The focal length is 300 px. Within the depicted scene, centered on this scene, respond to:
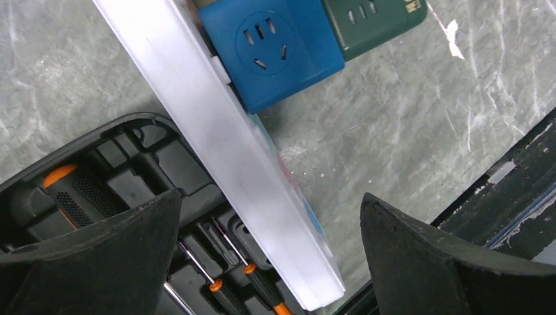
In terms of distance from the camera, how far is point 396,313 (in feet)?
0.33

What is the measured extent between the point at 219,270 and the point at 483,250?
193mm

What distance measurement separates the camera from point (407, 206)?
275 millimetres

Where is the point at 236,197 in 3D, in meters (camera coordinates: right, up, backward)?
(-0.022, -0.021, -0.160)

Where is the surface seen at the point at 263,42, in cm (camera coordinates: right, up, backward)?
(-0.7, 5.9, -15.5)

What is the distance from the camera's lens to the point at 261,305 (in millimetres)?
247

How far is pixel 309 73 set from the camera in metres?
0.16

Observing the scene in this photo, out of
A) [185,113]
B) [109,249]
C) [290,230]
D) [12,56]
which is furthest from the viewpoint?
[12,56]

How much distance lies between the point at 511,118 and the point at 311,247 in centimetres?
23.1

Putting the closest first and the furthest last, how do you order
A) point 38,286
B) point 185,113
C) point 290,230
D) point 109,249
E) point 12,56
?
1. point 38,286
2. point 109,249
3. point 185,113
4. point 290,230
5. point 12,56

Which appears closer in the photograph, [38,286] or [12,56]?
[38,286]

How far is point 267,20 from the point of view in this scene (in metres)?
0.15

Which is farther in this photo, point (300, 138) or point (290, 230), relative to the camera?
point (300, 138)

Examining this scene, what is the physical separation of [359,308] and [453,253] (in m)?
0.26

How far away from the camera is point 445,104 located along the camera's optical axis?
253 millimetres

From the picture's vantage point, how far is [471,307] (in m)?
0.06

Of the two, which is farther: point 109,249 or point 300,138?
point 300,138

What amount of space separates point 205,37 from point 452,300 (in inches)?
6.05

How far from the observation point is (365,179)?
26.0cm

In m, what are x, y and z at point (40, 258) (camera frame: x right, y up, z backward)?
(-0.051, -0.022, -0.065)

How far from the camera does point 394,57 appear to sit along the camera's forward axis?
0.23m

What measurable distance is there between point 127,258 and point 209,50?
10.5 centimetres

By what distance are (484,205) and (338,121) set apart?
178 millimetres
